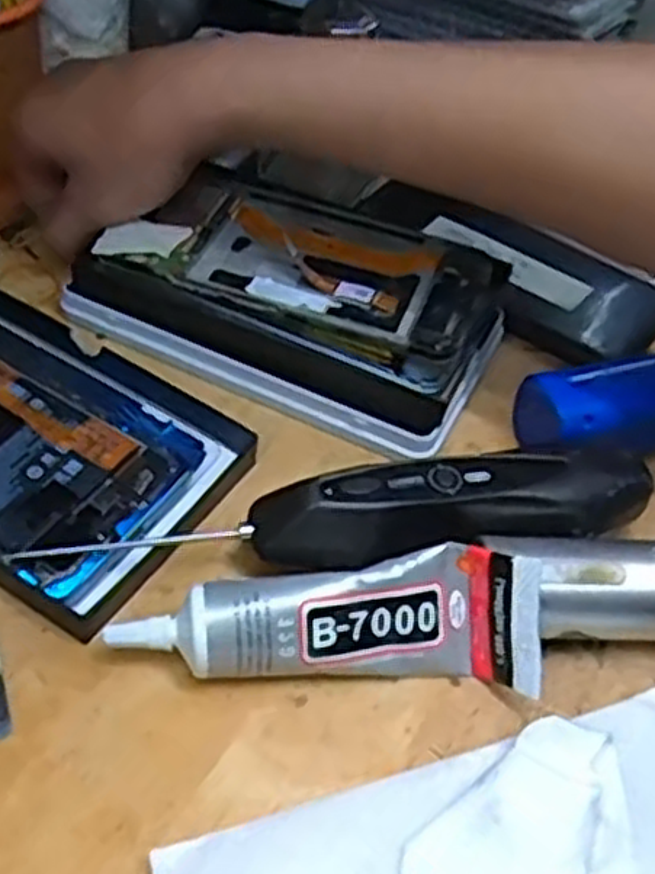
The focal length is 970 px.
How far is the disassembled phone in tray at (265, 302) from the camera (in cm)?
42.9
